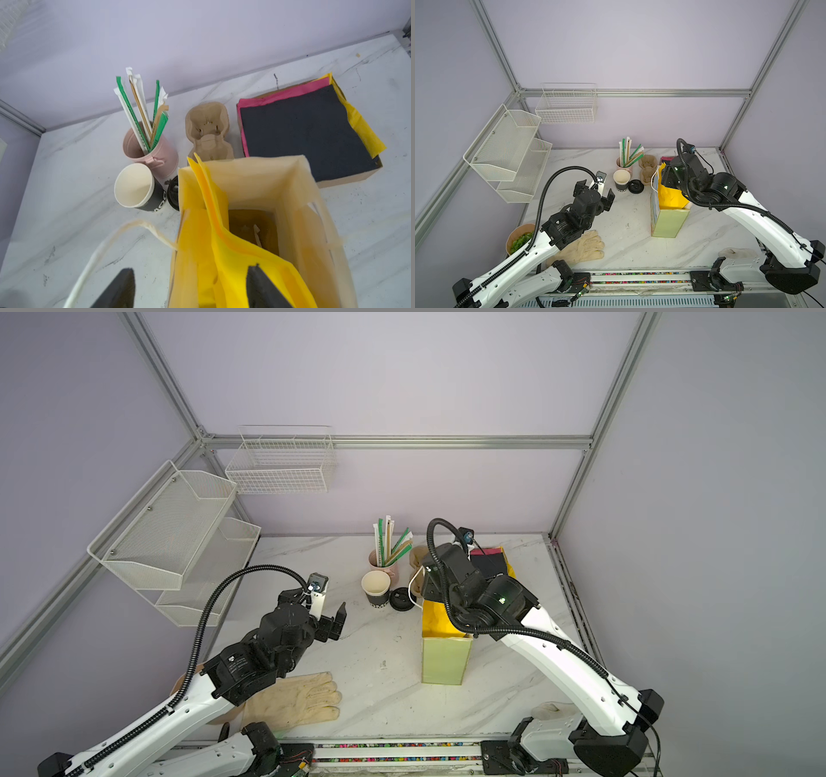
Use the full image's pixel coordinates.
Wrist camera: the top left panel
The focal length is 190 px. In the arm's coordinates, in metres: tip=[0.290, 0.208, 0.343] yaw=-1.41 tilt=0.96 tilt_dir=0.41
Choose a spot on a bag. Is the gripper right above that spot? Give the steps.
Bag: at (290, 185)
Where the gripper would land: (243, 268)
Offset right in the picture: about 0.075 m
Offset up in the picture: about 0.075 m
Picture right, in the arm's axes = (cos(yaw), sin(yaw)) = (cos(-1.41), sin(-1.41)) = (0.160, -0.987)
Picture up, in the arm's axes = (-sin(yaw), cos(yaw)) = (0.987, 0.160)
Move = offset right * picture right + offset up * picture up = 0.075 * (0.160, -0.987) + 0.075 * (0.987, 0.160) = (0.086, -0.062) m
Target = tip + move = (0.290, 0.208) + (0.086, -0.062) = (0.376, 0.146) m
Distance to move = sqrt(0.086^2 + (-0.062)^2) = 0.106 m
Lined up (within 0.02 m)? 0.106 >= 0.02, so no
